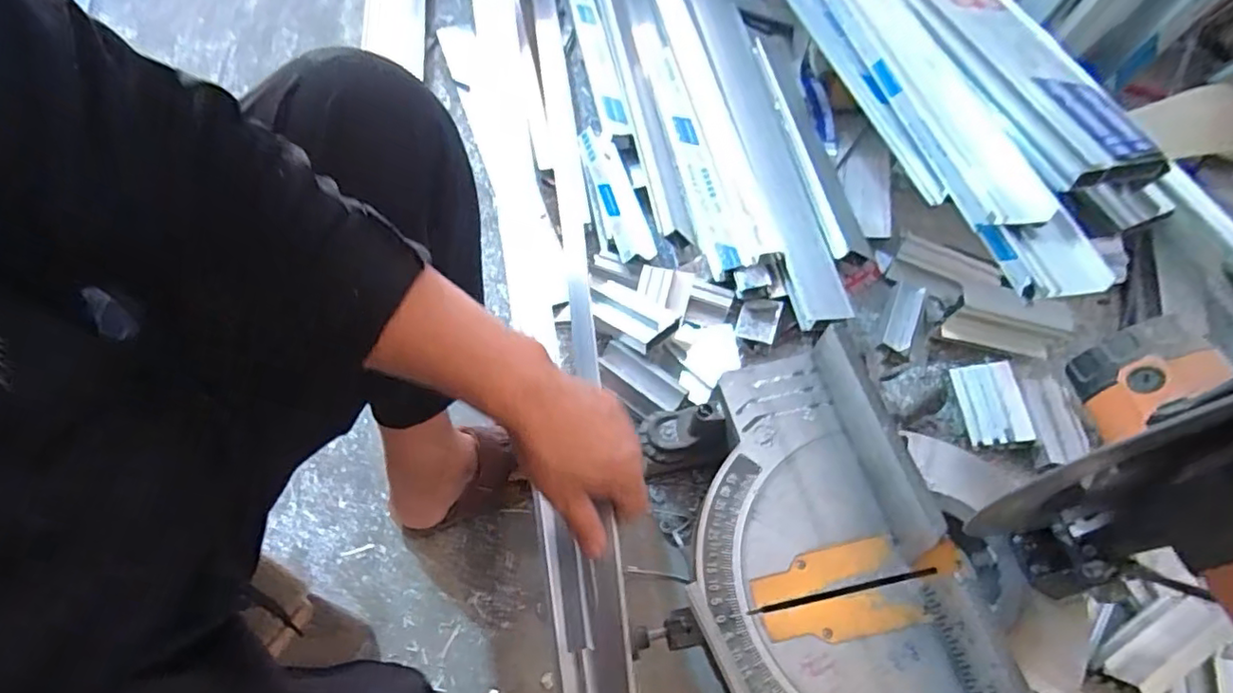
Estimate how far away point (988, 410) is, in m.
0.74
